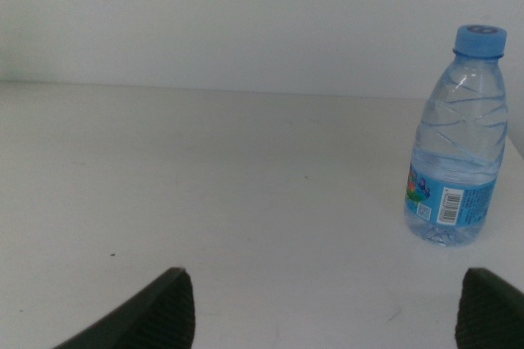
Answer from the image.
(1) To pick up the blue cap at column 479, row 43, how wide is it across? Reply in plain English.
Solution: To fit around the blue cap at column 479, row 43, the fingers should spread 3.0 cm.
